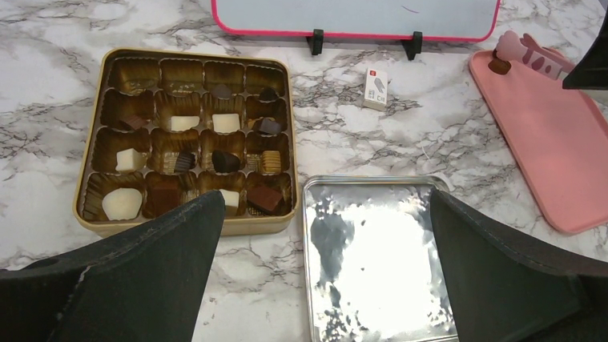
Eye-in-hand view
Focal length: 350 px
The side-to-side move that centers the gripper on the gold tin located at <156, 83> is 19cm to the left.
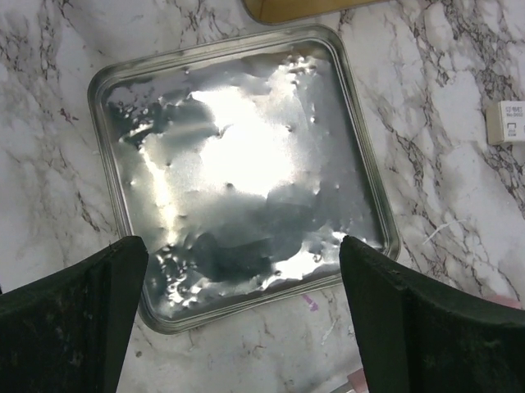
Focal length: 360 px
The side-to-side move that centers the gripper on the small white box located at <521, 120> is 21cm to the right.
